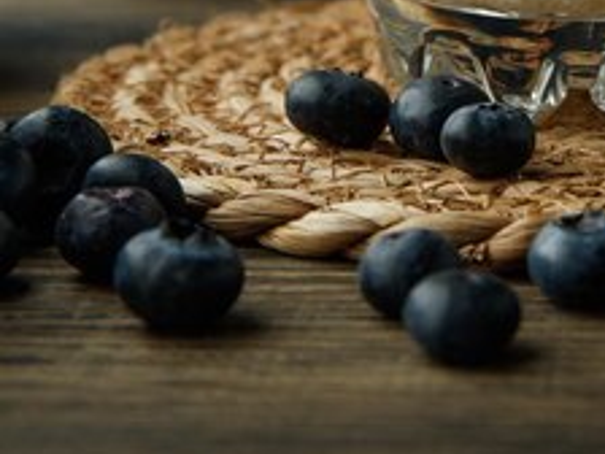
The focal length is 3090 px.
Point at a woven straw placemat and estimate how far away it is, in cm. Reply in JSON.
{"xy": [576, 160], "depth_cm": 57.7}
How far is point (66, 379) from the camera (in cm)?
49.2
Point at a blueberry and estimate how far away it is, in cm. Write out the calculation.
Location: (179, 276)
Edges: (114, 276), (241, 276)
Apparent span = 241 - 114 = 127 px
Real span: about 2.1 cm
Depth = focal length * real span / apparent span = 3090 * 2.1 / 127 = 51.1 cm
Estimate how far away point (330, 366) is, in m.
0.49
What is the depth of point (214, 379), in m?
0.49
